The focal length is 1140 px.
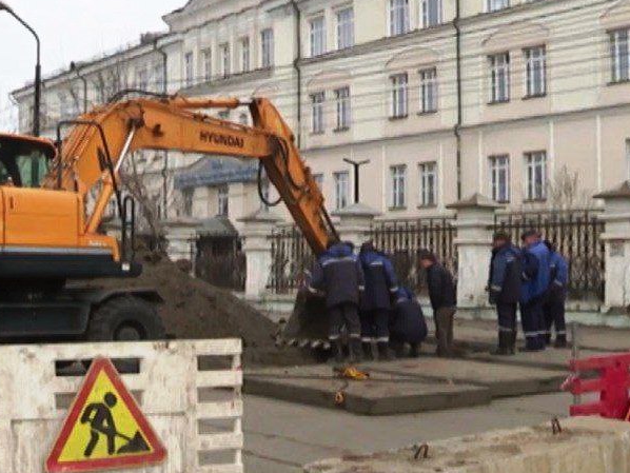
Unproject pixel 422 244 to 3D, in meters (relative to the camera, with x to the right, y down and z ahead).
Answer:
(2.42, 0.19, 25.54)

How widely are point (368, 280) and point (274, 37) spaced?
36950 mm

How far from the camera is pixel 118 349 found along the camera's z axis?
20.0 ft

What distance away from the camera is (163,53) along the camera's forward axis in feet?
192

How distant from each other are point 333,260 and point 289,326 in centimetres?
168

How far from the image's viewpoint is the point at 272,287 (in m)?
28.8

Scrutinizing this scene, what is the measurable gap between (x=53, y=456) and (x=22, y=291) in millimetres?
9028

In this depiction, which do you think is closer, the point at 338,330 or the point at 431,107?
the point at 338,330

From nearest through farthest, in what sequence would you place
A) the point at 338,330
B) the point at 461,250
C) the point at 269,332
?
the point at 338,330, the point at 269,332, the point at 461,250

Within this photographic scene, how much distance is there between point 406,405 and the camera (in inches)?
460

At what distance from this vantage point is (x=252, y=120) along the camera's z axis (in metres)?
18.9

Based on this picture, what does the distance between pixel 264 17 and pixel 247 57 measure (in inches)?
98.5

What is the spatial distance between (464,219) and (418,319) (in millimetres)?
7542

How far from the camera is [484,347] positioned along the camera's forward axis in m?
18.4

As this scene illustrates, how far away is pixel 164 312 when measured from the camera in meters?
18.0

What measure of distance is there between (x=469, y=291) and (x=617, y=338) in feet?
15.6

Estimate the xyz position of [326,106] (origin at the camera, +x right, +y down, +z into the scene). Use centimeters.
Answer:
(49, -571, 5010)

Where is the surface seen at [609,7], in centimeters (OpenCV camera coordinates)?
(990, -769, 3829)

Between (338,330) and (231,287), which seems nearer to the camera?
(338,330)

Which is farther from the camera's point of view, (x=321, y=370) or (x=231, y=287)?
(x=231, y=287)

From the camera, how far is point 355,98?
4833 cm

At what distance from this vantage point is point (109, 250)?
1496 cm

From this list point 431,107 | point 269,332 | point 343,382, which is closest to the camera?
point 343,382
